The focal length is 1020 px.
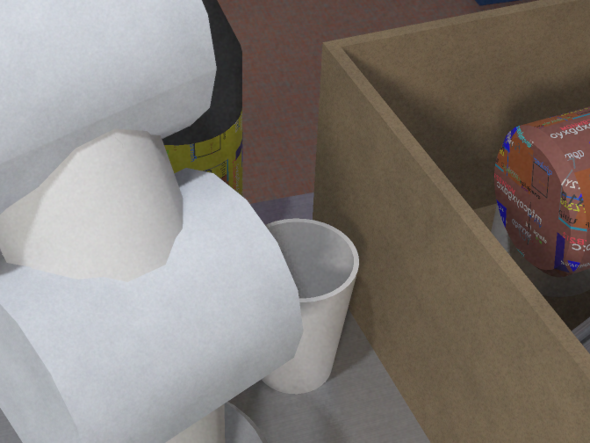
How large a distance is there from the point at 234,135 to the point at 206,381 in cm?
19.9

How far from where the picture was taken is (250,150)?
2111 millimetres

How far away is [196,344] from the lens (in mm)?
419

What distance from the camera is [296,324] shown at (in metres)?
0.455

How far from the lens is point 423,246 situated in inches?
21.64

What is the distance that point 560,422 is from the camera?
457mm

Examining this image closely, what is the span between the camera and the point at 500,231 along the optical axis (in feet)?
2.286

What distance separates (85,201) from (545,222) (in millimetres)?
278

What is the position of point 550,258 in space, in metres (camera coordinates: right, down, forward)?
(0.144, 0.021, 0.573)

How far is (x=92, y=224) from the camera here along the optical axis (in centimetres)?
40.3

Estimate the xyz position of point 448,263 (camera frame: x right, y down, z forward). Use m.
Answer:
(0.079, 0.022, 0.526)

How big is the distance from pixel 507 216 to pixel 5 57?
1.117ft

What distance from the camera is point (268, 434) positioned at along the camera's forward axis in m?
0.607

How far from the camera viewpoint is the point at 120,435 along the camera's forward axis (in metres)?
0.407

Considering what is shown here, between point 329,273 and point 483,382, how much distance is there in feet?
0.446

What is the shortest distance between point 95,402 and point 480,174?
1.368 feet

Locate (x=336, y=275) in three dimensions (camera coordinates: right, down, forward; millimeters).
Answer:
(25, 33, 617)
